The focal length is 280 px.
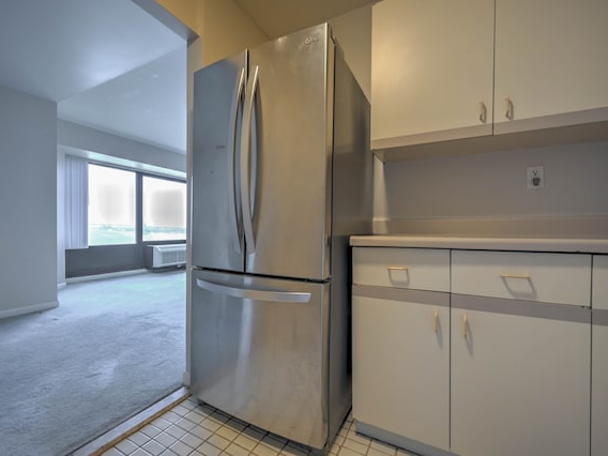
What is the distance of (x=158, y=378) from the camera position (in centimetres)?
177

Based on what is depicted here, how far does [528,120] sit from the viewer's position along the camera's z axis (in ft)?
4.05

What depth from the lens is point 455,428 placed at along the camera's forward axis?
112 centimetres

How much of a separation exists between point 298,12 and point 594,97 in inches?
69.4

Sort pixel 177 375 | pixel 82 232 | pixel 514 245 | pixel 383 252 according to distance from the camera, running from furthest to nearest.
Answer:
pixel 82 232 > pixel 177 375 > pixel 383 252 > pixel 514 245

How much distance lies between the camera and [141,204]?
18.3 ft

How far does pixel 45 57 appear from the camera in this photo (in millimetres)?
2421

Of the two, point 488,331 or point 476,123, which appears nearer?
point 488,331

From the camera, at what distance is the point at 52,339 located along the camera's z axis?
232cm

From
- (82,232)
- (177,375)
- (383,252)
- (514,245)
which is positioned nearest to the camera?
(514,245)

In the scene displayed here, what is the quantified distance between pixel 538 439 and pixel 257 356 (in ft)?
3.59

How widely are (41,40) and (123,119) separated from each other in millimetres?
1858

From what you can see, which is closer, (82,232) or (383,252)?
(383,252)

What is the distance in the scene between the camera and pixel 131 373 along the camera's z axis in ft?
5.98

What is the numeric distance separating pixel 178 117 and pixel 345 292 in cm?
377

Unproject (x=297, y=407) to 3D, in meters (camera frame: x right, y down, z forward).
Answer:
(-0.03, 0.77, 1.19)

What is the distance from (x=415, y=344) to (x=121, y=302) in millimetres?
3673

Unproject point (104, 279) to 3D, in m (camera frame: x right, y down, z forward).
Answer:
(-3.56, 0.93, 4.80)

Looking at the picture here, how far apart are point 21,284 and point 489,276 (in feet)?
14.2

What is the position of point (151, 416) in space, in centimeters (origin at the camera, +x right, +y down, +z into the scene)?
(-79, 98, 141)

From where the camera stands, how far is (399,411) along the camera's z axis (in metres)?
1.21

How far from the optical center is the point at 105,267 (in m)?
4.97

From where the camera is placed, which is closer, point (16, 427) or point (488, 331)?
point (488, 331)
